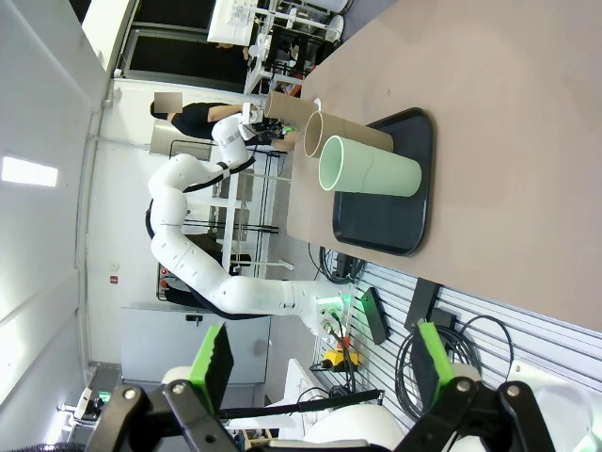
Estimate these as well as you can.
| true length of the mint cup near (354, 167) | 7 in |
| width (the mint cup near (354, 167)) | 3 in |
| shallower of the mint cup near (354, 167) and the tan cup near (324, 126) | the mint cup |
